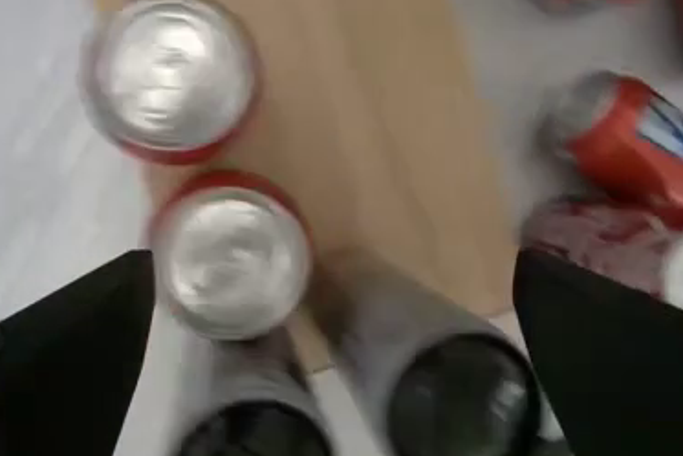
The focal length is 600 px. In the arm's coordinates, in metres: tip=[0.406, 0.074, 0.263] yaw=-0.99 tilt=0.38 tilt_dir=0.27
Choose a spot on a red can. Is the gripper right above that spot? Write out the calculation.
Red can: at (173, 76)
Going straight down, the gripper lands at: (270, 227)
Gap right in the image ≈ -0.034 m
Gap up in the image ≈ 0.052 m
Image right, in the arm's axes = (cos(yaw), sin(yaw)) = (cos(-0.99), sin(-0.99)) = (0.549, -0.836)
Image up, in the arm's axes = (-sin(yaw), cos(yaw)) = (0.836, 0.549)
Move = gap right * image right + gap up * image up = -0.034 * (0.549, -0.836) + 0.052 * (0.836, 0.549) = (0.025, 0.057) m
Target = tip + move = (0.406, 0.074) + (0.025, 0.057) = (0.431, 0.131) m
Length of the move = sqrt(0.025^2 + 0.057^2) = 0.062 m
Lined up (within 0.02 m)? 0.062 >= 0.02, so no
